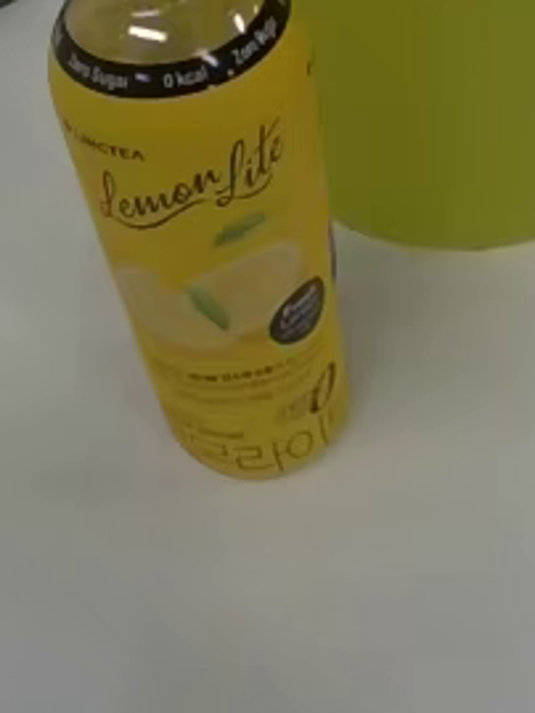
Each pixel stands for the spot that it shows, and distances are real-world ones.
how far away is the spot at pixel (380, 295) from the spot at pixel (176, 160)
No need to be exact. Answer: Straight line: 17 centimeters.
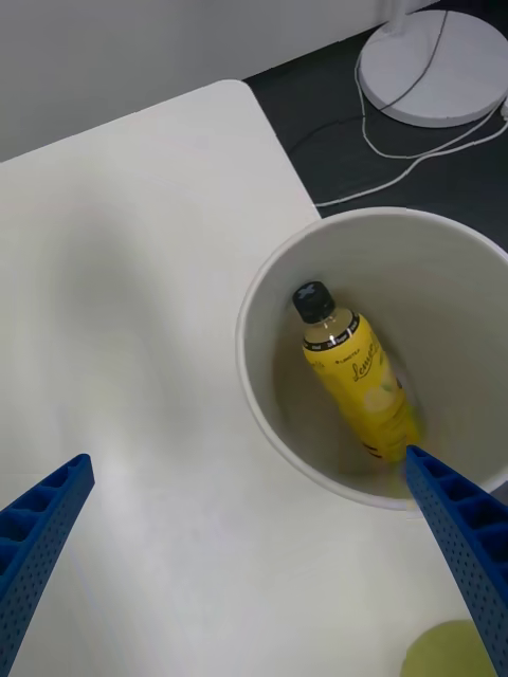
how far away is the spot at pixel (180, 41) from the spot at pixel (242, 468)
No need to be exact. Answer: Straight line: 157 centimeters.
